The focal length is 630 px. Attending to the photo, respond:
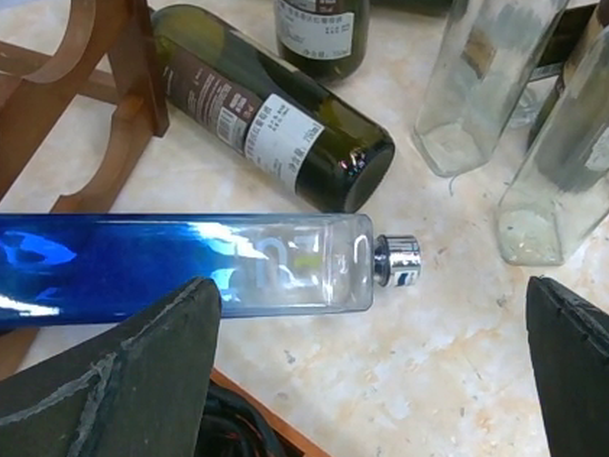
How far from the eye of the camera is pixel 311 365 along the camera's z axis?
409mm

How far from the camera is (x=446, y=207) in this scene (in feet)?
1.563

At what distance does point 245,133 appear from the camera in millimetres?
436

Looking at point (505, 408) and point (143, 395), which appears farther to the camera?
point (505, 408)

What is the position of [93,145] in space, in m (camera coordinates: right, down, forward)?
(-0.158, -0.063, 0.488)

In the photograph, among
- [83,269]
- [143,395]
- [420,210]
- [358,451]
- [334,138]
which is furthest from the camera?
[420,210]

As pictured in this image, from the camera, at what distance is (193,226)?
362 mm

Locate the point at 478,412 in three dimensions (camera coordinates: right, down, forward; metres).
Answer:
(0.112, 0.119, 0.396)

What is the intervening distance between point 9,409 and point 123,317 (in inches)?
11.06

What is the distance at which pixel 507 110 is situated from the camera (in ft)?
1.412

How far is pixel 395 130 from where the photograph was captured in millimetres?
513

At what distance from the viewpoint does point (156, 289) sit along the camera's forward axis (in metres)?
0.354

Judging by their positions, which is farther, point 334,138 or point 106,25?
point 334,138

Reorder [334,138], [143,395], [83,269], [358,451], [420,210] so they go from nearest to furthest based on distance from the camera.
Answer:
[143,395]
[83,269]
[358,451]
[334,138]
[420,210]

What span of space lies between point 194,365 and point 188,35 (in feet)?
1.197

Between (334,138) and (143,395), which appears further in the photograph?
(334,138)

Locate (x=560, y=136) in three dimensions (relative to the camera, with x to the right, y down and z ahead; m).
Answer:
(0.154, -0.055, 0.360)

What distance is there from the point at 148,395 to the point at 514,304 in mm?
376

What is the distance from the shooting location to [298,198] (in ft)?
1.553

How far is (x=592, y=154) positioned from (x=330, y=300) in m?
0.172

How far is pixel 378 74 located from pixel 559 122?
0.710ft

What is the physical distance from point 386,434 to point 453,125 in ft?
0.730

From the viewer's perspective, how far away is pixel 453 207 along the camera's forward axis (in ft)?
1.564
